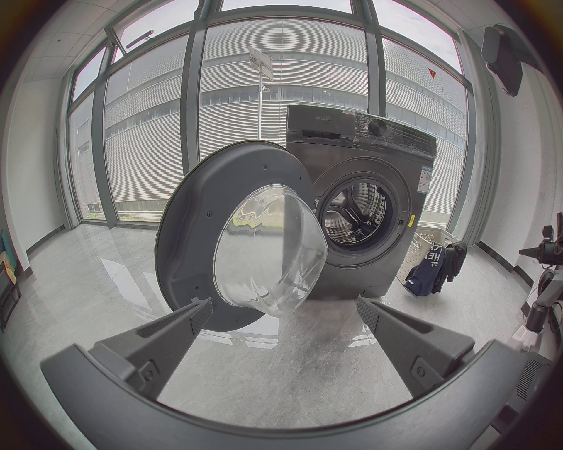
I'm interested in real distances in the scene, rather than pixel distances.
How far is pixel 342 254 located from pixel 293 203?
403 mm

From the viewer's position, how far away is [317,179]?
1.608ft

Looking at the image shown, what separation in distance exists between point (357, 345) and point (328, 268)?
0.375 m

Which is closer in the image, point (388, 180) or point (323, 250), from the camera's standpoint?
point (323, 250)

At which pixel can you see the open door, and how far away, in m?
(234,235), 0.250 m

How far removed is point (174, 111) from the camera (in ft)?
3.198

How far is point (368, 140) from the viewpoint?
41.1cm

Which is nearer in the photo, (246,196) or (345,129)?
(246,196)

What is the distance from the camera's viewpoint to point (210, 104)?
0.986 meters

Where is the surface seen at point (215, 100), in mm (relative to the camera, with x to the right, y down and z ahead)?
(-538, -1021, 973)

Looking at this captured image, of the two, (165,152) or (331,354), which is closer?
(331,354)

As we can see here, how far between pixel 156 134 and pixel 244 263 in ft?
5.455

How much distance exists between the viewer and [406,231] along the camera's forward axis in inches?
21.37

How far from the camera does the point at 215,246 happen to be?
23.1cm

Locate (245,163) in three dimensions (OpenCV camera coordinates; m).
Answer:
(-0.056, -0.097, 0.230)

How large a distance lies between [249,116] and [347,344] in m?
1.557

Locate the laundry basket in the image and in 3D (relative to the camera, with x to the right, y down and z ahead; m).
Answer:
[418, 242], at (0.782, 0.102, 0.684)

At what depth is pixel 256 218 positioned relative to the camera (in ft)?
0.896

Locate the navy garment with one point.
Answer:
(427, 272)

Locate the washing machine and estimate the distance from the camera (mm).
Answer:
(363, 217), 641 mm

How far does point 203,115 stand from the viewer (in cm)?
102.6
